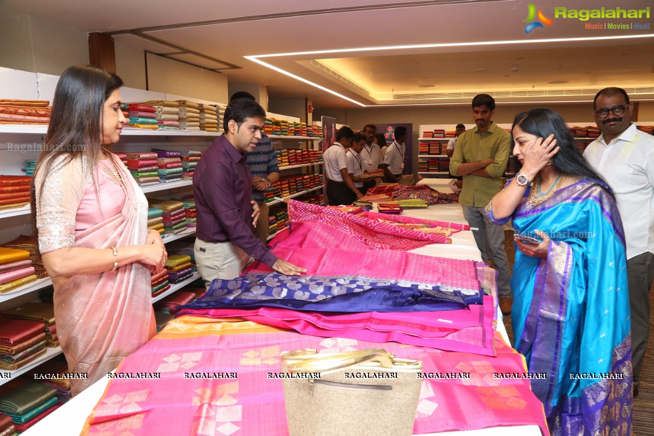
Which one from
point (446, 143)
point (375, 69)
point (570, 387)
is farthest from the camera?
point (446, 143)

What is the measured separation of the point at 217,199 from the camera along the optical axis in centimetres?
219

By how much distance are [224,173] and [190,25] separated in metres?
2.00

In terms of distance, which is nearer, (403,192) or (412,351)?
(412,351)

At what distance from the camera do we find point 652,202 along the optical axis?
2.50 metres

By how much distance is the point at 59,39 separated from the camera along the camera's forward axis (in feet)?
11.3

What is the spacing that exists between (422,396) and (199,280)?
3539mm

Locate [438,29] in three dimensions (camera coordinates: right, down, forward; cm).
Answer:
(98, -164, 376)

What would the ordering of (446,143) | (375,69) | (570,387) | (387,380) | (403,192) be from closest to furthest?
1. (387,380)
2. (570,387)
3. (403,192)
4. (375,69)
5. (446,143)

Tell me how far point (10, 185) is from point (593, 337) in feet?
9.33

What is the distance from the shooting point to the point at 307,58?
201 inches

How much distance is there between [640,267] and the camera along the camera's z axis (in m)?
2.55

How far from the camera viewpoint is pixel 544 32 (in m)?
3.92

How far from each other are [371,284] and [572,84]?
11263mm

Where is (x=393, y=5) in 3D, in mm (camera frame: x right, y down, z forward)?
(472, -1516, 3074)

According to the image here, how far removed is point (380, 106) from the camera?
42.8ft

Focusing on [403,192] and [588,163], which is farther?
[403,192]

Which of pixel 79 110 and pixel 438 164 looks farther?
pixel 438 164

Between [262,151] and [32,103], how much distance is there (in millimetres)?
1961

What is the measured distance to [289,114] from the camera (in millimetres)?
9859

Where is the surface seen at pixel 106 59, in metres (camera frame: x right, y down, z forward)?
(-1.96, -1.41, 3.83)

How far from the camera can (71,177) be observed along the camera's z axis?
1355 mm

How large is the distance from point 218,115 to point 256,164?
0.90 metres
